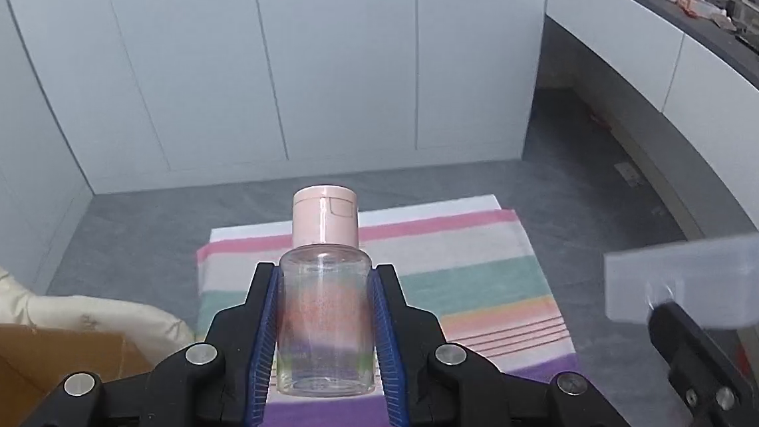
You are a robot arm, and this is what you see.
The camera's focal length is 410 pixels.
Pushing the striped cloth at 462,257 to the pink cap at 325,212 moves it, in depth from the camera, closer
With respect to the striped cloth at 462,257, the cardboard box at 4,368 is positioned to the left in the frame.
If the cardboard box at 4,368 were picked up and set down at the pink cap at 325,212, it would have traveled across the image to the right.
